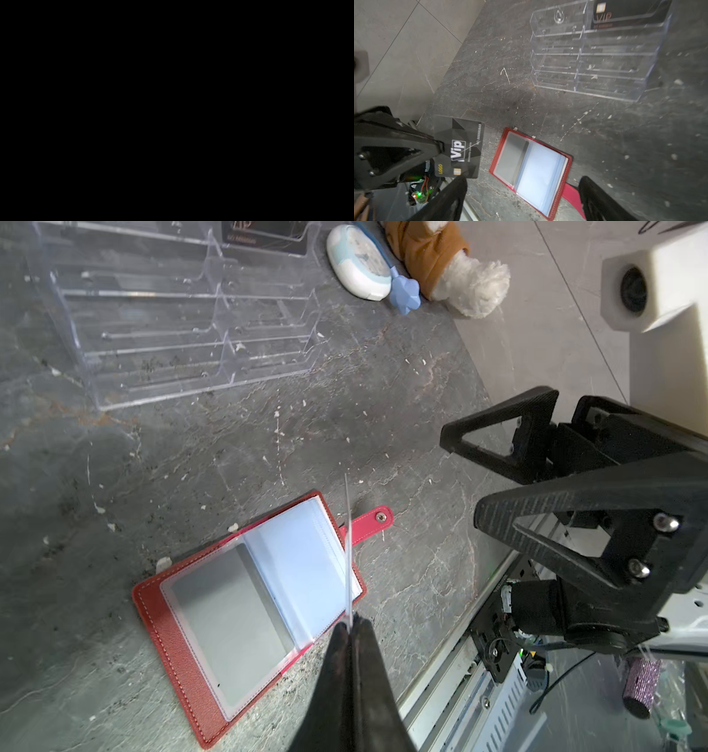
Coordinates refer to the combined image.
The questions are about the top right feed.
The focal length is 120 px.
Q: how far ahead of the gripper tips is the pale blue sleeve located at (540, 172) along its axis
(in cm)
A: about 9.5 cm
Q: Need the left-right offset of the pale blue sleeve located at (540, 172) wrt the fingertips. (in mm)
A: 33 mm right
